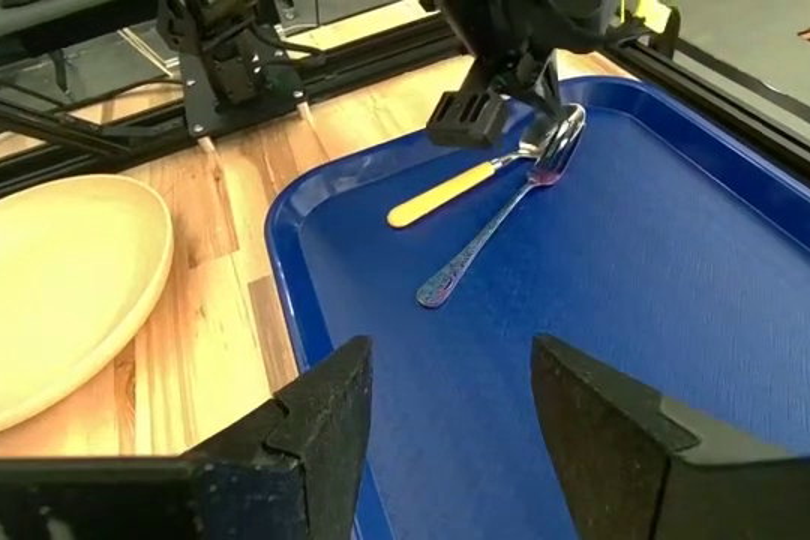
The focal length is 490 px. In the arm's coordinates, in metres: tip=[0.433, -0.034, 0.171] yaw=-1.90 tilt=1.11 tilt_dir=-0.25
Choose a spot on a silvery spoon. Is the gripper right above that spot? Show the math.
Silvery spoon: pixel (500, 225)
Where the gripper would land: below the picture
Offset right in the picture ≈ 0.031 m
Offset up in the picture ≈ 0.213 m
Picture right, in the arm's axes = (cos(yaw), sin(yaw)) = (cos(-1.90), sin(-1.90)) = (-0.323, -0.946)
Picture up, in the arm's axes = (-sin(yaw), cos(yaw)) = (0.946, -0.323)
Move = offset right × picture right + offset up × picture up = 0.031 × (-0.323, -0.946) + 0.213 × (0.946, -0.323) = (0.191, -0.098) m
Target = tip + move = (0.433, -0.034) + (0.191, -0.098) = (0.624, -0.132) m
Distance to move = √(0.191² + (-0.098)²) = 0.215 m
Lined up (within 0.02 m)? 0.215 ≥ 0.02, so no
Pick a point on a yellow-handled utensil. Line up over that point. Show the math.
Yellow-handled utensil: pixel (447, 192)
Where the gripper would land: below the picture
Offset right in the picture ≈ -0.007 m
Offset up in the picture ≈ 0.251 m
Picture right, in the arm's axes = (cos(yaw), sin(yaw)) = (cos(-1.90), sin(-1.90)) = (-0.323, -0.946)
Picture up, in the arm's axes = (-sin(yaw), cos(yaw)) = (0.946, -0.323)
Move = offset right × picture right + offset up × picture up = -0.007 × (-0.323, -0.946) + 0.251 × (0.946, -0.323) = (0.240, -0.074) m
Target = tip + move = (0.433, -0.034) + (0.240, -0.074) = (0.673, -0.108) m
Distance to move = √(0.240² + (-0.074)²) = 0.251 m
Already lined up (within 0.02 m)? 0.251 ≥ 0.02, so no
